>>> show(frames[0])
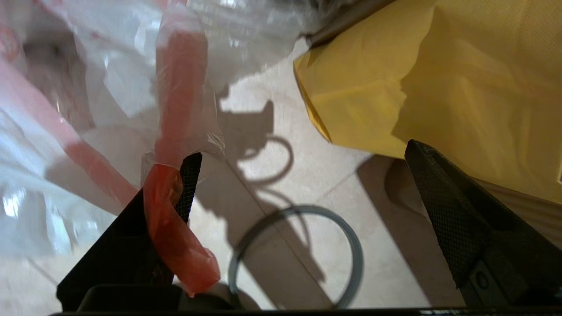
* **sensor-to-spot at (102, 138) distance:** 37.4 centimetres.
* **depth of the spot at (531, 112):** 18.0 centimetres.
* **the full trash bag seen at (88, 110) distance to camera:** 37.1 centimetres.
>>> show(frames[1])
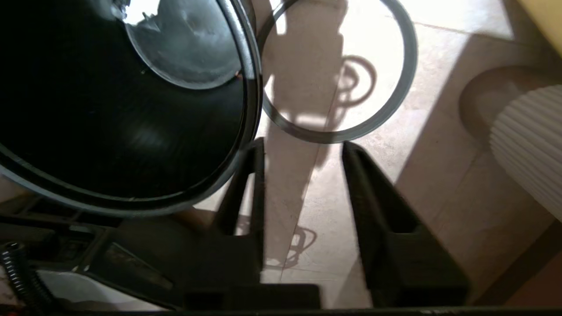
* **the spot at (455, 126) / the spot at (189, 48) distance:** 47.2 centimetres.
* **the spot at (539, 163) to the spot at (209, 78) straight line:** 45.8 centimetres.
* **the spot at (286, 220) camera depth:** 63.9 centimetres.
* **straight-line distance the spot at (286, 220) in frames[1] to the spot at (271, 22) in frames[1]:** 41.0 centimetres.
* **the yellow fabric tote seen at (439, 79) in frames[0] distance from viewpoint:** 25.3 centimetres.
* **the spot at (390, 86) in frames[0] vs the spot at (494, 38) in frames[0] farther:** The spot at (390, 86) in frames[0].
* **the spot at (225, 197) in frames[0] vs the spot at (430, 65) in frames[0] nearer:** The spot at (430, 65) in frames[0].
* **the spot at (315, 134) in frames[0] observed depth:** 48.8 centimetres.
